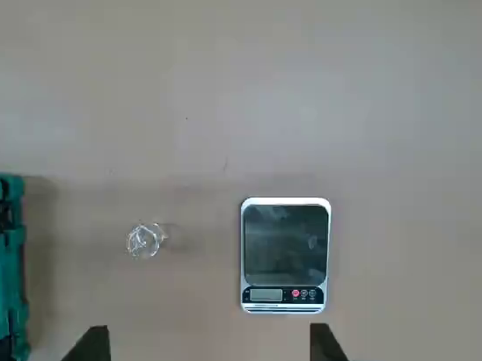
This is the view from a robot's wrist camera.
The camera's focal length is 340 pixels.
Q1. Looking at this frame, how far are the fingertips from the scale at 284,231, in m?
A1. Roughly 0.413 metres

